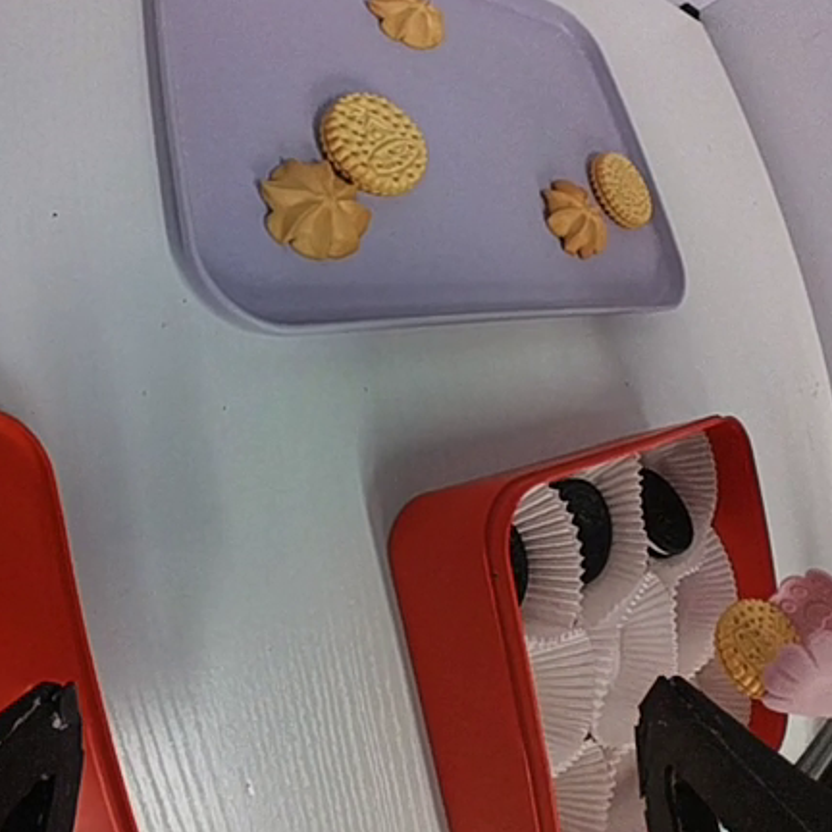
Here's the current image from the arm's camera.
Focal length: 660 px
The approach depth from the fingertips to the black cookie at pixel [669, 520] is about 172 millimeters.
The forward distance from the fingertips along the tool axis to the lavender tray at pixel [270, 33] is 237 millimeters.
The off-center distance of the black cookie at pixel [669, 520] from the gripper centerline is 147 millimeters to the right.
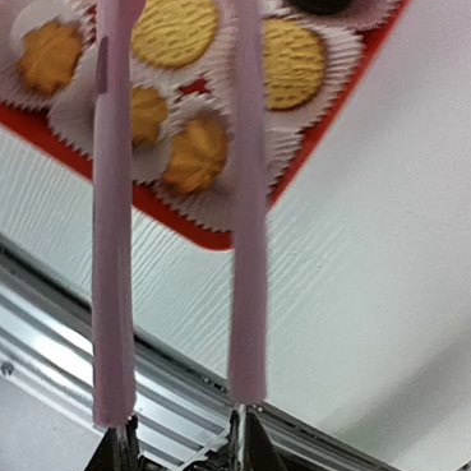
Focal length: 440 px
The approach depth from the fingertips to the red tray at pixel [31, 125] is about 158 millimeters.
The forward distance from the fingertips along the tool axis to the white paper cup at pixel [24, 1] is 180 millimeters.
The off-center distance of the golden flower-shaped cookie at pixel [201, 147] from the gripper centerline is 10 millimeters to the right.
